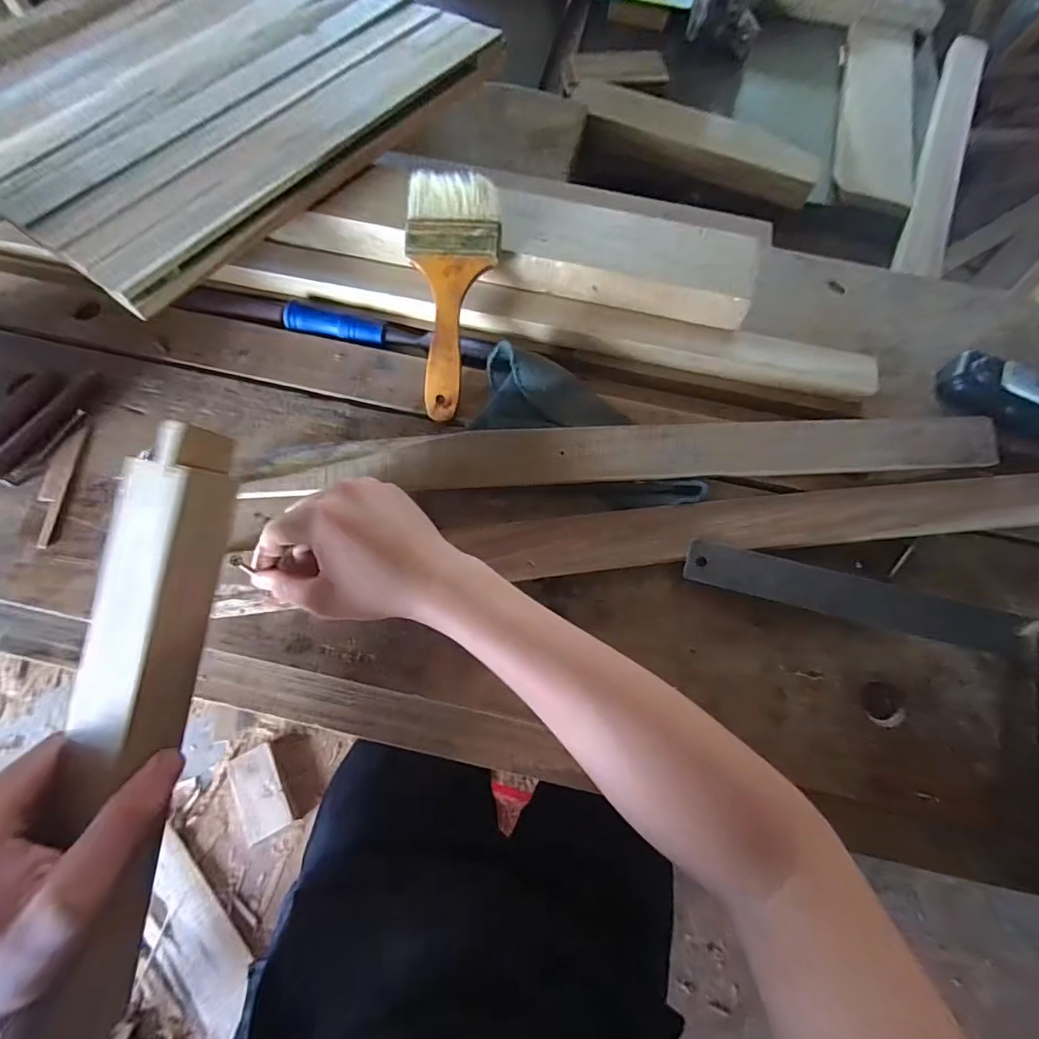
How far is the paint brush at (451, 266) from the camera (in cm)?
37.8
